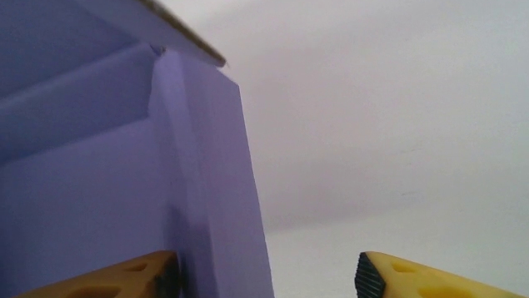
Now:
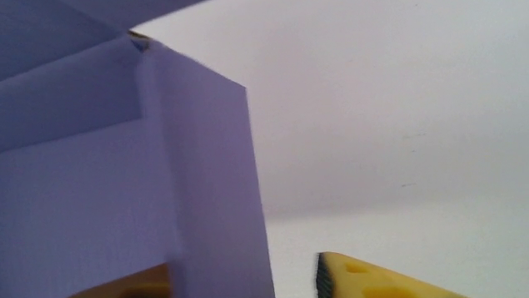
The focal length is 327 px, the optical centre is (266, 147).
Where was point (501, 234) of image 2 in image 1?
[491, 235]
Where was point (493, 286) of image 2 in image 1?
[488, 283]
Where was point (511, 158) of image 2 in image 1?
[494, 168]
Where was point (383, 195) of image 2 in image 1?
[383, 204]
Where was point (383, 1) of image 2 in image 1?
[376, 37]
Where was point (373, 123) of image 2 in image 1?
[371, 140]
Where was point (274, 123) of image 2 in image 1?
[280, 142]
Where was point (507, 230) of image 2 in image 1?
[496, 232]
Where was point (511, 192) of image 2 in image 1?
[497, 198]
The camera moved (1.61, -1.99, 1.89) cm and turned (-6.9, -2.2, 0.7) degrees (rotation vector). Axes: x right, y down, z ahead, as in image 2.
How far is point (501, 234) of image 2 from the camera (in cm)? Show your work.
Same point in image 1: (491, 235)
Lens distortion: small
Without the rotation = (491, 235) rotated by (6.9, 2.2, -0.7) degrees = (505, 193)
Parallax in y = 193 - 234 = -41 px
Pixels from centre = 193 - 147 = 46 px
Depth = (focal length * move down - pixels from centre * move ahead) / parallax = (327 * (-1.99) - 46 * 1.89) / (-41) = (-650.73 - 86.94) / (-41) = -737.67 / (-41) = 18.0 cm
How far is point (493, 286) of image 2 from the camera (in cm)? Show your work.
Same point in image 1: (488, 283)
Lens distortion: small
Without the rotation = (488, 283) rotated by (6.9, 2.2, -0.7) degrees = (498, 239)
Parallax in y = 239 - 286 = -47 px
Pixels from centre = 239 - 147 = 92 px
Depth = (focal length * move down - pixels from centre * move ahead) / parallax = (327 * (-1.99) - 92 * 1.89) / (-47) = (-650.73 - 173.88) / (-47) = -824.61 / (-47) = 17.5 cm
